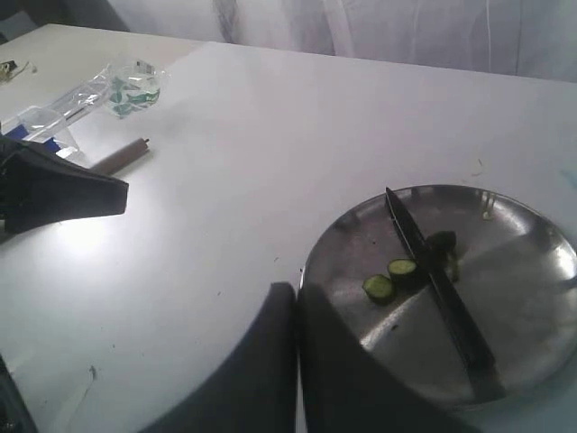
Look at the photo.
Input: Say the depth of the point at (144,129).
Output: approximately 96.6 cm
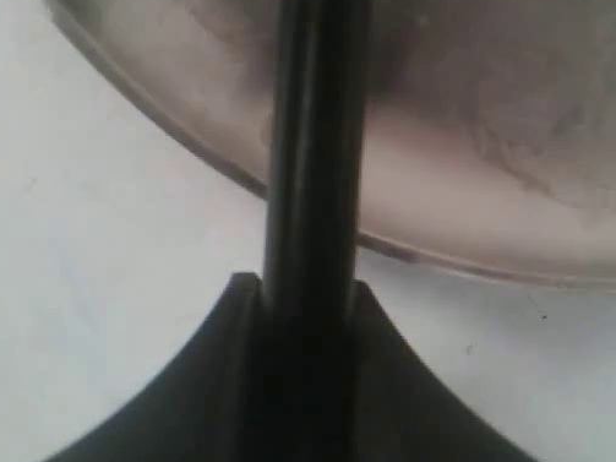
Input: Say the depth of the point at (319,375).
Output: approximately 10.3 cm
